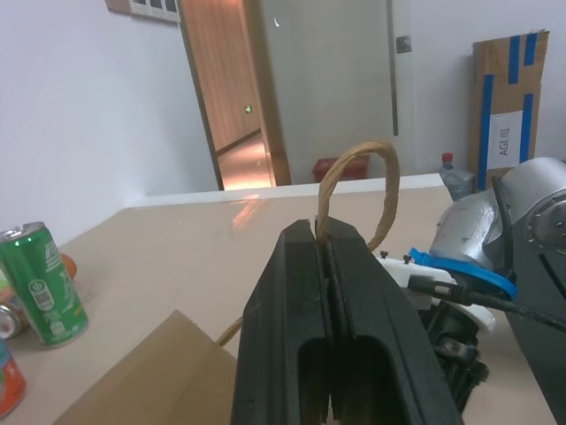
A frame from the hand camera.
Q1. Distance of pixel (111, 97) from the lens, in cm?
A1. The camera sees pixel (111, 97) at a depth of 86.2 cm.

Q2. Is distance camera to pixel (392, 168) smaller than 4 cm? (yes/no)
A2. no

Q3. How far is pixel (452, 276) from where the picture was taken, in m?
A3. Looking through the camera, pixel (452, 276) is about 0.253 m away.

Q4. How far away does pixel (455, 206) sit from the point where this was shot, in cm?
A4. Pixel (455, 206) sits 30.9 cm from the camera.

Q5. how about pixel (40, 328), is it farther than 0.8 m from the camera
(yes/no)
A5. no

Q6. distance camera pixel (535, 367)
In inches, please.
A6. Looking through the camera, pixel (535, 367) is about 10.6 in away.

